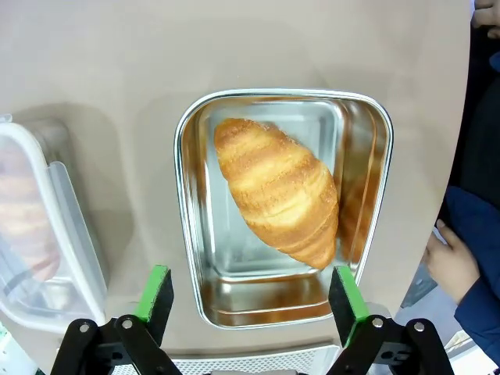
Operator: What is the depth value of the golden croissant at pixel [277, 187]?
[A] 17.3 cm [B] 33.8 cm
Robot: A
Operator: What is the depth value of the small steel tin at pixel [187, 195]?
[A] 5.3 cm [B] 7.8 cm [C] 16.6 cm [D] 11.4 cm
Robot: C
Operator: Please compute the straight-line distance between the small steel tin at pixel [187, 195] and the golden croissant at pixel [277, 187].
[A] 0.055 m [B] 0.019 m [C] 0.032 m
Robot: A
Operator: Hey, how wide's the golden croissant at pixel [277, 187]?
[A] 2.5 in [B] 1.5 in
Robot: A
